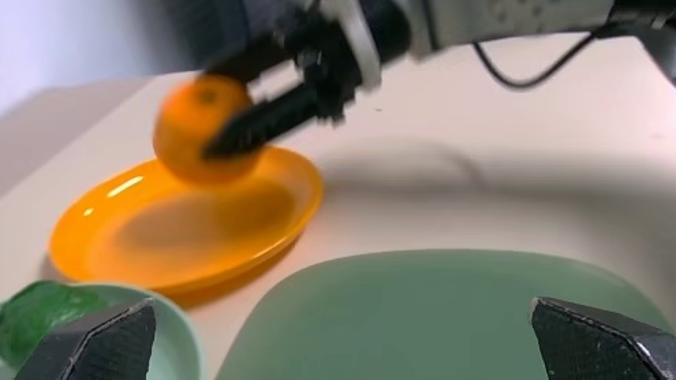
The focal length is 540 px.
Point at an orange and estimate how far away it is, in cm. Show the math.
Pixel: (202, 104)
Opposite edges: (195, 79), (212, 184)
Apparent span = √((212 - 195)² + (184 - 79)²) = 106 px
Real span ≈ 6.8 cm
Distance from the camera = focal length · real span / apparent span = 540 · 6.8 / 106 = 34.6 cm
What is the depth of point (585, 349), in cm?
8.3
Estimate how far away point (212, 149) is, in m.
0.340
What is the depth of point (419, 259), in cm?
30.5
